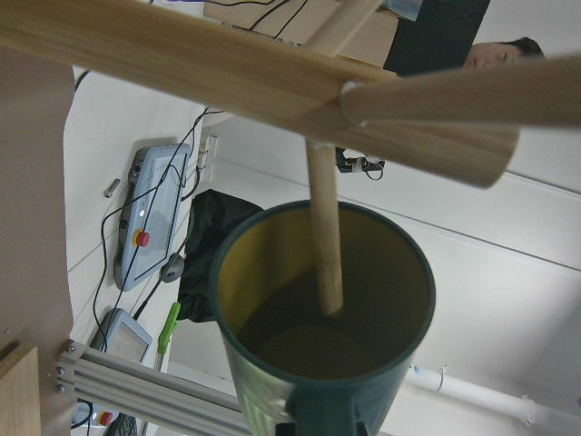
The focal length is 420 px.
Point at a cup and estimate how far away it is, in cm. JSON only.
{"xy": [339, 388], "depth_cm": 11.7}
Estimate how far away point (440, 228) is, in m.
2.437
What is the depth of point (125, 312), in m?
0.893
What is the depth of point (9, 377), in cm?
39.0
